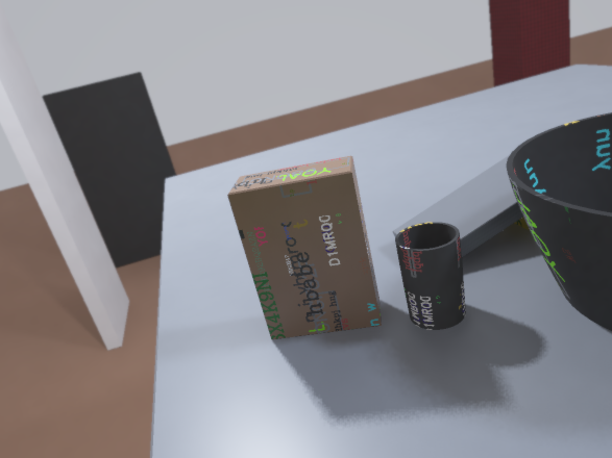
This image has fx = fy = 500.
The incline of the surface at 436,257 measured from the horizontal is 89 deg.
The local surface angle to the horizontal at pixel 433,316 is 88 deg.
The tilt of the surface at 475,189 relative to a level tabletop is 16 deg.
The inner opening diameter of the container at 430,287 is 3 cm.
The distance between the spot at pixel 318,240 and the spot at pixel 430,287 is 7 cm.
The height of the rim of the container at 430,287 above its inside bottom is 4 cm.
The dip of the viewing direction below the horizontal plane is 23 deg.
